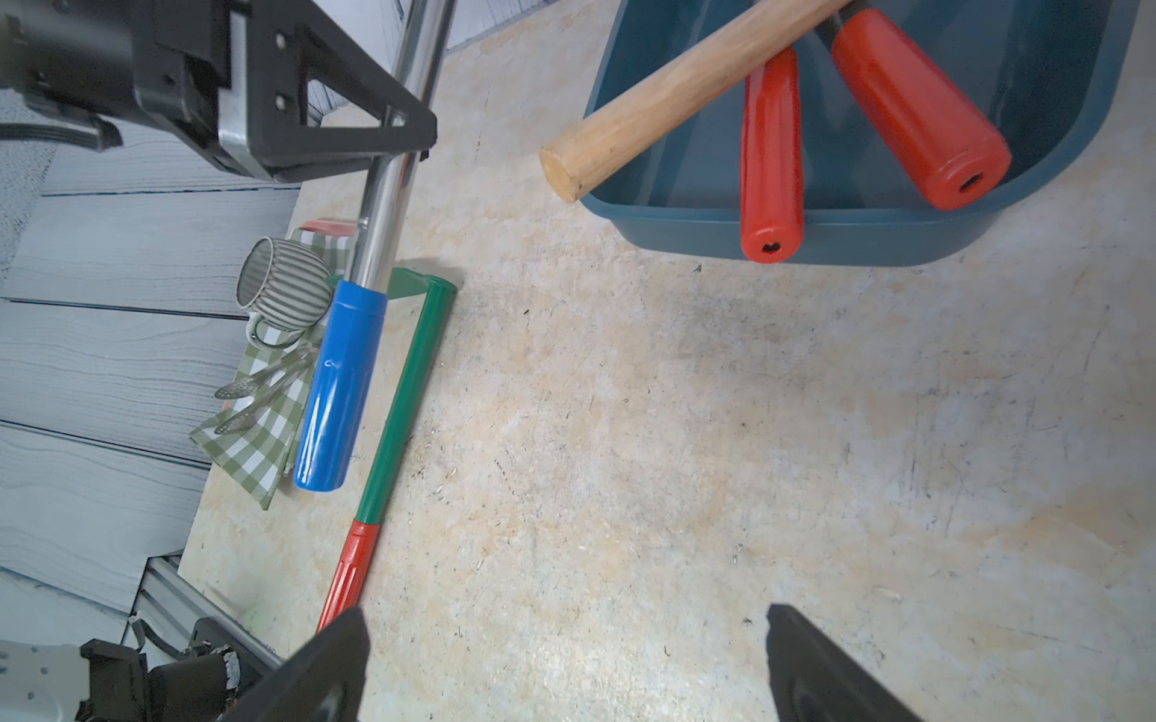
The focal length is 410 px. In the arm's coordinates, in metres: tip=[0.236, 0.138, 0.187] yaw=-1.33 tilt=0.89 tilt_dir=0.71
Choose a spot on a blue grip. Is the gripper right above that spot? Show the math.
Blue grip: pixel (331, 422)
Spot straight below the gripper: (717, 557)
Gap right in the picture ≈ -0.154 m
Gap up in the picture ≈ 0.061 m
Picture right, in the arm's axes = (cos(yaw), sin(yaw)) = (cos(-1.33), sin(-1.33)) = (0.238, -0.971)
Picture up, in the arm's axes = (-sin(yaw), cos(yaw)) = (0.971, 0.238)
Move = gap right * picture right + gap up * picture up = -0.154 * (0.238, -0.971) + 0.061 * (0.971, 0.238) = (0.023, 0.164) m
New position = tip + move = (0.236, 0.138) + (0.023, 0.164) = (0.259, 0.302) m
Length of the move = sqrt(0.023^2 + 0.164^2) = 0.166 m
Lined up (within 0.02 m)? 0.166 >= 0.02, so no
